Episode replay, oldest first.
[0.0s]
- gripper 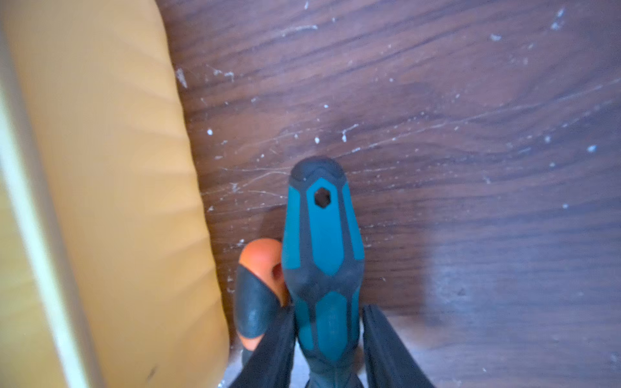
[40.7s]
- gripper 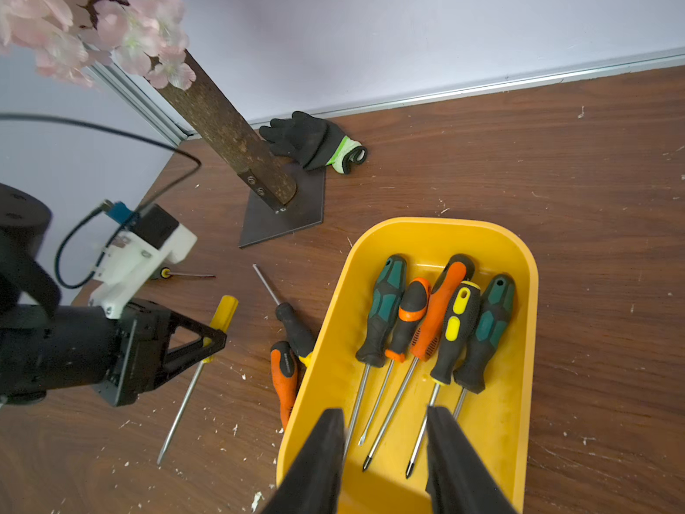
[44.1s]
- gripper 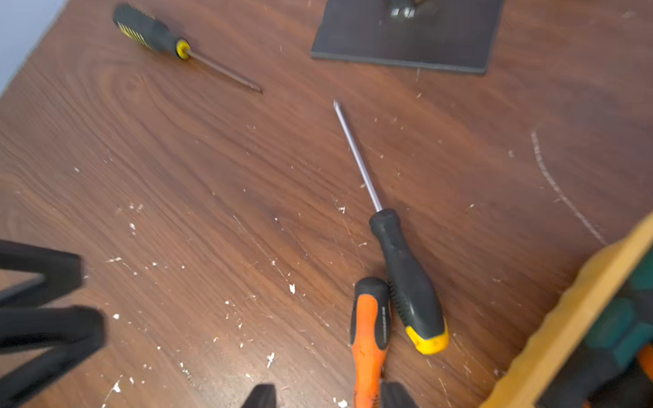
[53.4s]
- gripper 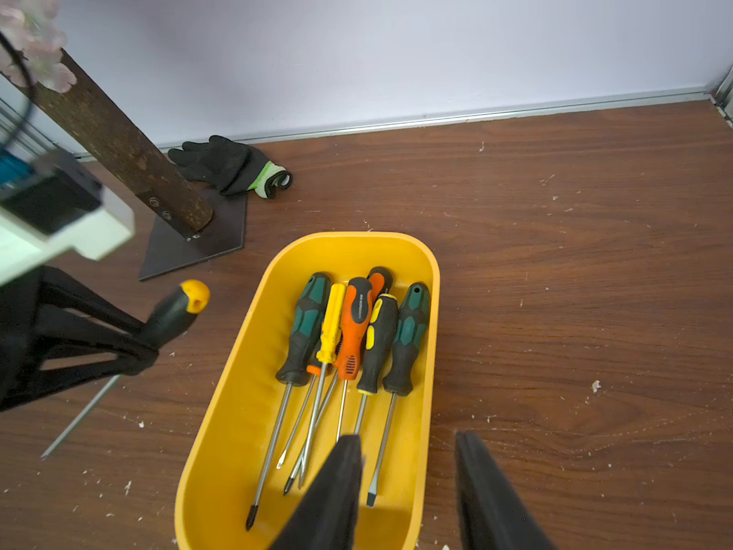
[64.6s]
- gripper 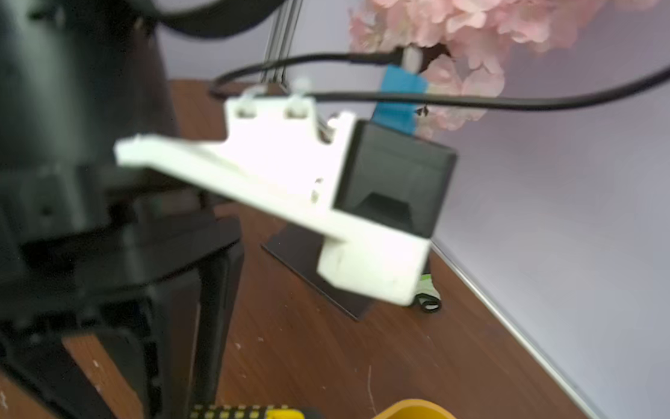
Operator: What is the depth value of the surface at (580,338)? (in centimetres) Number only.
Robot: 50.1
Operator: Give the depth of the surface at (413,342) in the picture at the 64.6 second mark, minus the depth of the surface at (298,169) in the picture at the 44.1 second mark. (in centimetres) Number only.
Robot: 23.4
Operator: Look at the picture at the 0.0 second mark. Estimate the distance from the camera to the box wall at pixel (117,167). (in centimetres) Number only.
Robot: 7.3
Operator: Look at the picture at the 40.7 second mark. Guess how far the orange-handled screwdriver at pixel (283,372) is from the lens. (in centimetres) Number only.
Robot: 31.2
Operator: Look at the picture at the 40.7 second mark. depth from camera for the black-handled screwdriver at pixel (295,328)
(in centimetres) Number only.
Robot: 33.6
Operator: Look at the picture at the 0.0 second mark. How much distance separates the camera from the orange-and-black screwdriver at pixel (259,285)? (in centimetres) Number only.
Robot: 8.9
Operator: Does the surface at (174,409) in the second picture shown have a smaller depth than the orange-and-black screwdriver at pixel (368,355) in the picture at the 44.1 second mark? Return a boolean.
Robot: false
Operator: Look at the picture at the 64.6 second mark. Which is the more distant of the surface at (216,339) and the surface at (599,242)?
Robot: surface at (599,242)
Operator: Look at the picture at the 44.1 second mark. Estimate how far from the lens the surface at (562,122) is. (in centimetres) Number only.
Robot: 21.7
